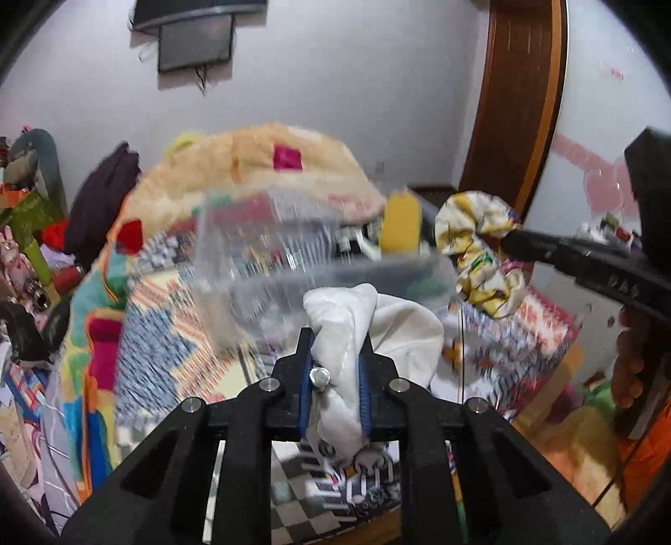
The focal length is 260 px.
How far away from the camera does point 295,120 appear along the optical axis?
4.364 ft

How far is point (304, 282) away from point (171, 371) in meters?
0.129

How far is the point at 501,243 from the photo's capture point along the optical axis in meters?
0.152

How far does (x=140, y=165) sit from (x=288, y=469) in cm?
160.3

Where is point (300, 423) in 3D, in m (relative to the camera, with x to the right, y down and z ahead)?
(-0.010, 0.045, 0.066)

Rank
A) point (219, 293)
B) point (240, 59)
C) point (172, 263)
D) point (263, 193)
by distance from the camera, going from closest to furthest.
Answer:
1. point (219, 293)
2. point (172, 263)
3. point (263, 193)
4. point (240, 59)

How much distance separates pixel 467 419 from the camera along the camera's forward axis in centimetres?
6.1

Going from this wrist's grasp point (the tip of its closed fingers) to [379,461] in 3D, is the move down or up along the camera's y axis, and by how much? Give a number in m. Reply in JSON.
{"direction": "down", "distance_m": 0.089}

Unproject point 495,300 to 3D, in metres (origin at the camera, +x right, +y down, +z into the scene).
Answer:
(0.101, 0.019, 0.140)

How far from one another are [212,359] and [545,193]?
1.419 m

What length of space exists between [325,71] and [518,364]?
1.618 meters

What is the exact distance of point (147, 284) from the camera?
0.749 ft

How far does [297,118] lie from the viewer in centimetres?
132.7

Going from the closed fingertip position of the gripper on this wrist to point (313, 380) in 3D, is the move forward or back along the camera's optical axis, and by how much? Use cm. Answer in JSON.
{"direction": "back", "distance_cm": 4.1}

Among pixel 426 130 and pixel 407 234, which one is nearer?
pixel 407 234

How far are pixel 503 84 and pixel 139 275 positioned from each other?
239.8 cm

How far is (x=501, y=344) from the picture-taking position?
0.733 ft

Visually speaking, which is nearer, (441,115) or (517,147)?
(517,147)

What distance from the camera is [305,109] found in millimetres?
1307

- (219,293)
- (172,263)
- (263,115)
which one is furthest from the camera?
(263,115)

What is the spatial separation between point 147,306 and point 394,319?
0.229m

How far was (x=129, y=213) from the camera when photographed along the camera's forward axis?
471mm

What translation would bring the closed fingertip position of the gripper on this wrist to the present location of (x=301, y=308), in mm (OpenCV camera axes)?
(-25, -7, 59)

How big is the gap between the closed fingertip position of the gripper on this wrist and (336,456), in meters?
0.084

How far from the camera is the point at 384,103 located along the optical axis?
1.452 meters

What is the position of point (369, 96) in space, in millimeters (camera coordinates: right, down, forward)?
(217, -1126, 1383)

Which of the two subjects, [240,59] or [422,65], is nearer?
[240,59]
